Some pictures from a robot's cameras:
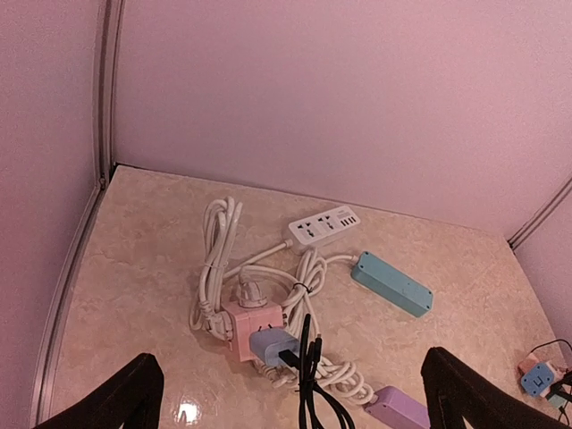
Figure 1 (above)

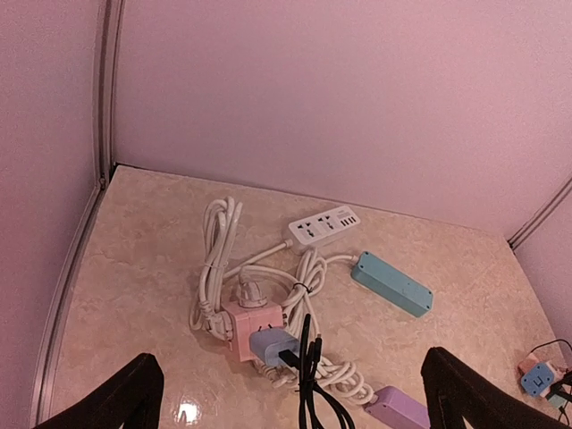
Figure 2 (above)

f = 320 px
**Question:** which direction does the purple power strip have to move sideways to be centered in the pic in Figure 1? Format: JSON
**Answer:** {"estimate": "left"}

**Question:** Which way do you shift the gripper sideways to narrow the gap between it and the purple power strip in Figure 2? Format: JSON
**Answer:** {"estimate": "right"}

